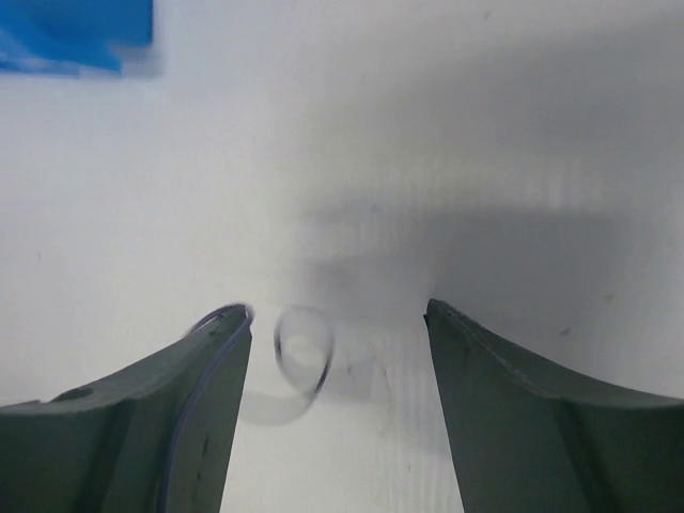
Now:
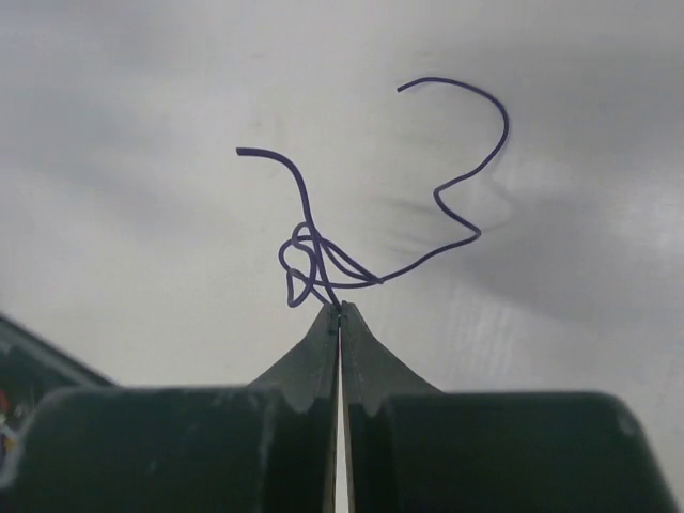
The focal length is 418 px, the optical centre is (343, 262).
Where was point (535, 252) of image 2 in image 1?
out of view
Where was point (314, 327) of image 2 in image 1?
on the gripper
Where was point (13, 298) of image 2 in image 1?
out of view
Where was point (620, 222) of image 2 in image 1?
out of view
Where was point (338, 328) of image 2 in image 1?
on the gripper
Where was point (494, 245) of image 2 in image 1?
out of view
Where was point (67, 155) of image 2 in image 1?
hidden
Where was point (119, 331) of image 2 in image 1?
out of view
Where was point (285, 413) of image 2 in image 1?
on the gripper
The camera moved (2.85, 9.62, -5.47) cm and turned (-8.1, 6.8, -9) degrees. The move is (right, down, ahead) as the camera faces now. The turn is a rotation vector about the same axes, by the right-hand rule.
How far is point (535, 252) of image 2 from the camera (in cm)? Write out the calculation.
Match in image 1: out of view, so can't triangulate
Depth by eye ≈ 17.9 cm
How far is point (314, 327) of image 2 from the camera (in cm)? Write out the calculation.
Match in image 1: it moves with the camera, so can't triangulate
Depth by eye ≈ 11.8 cm
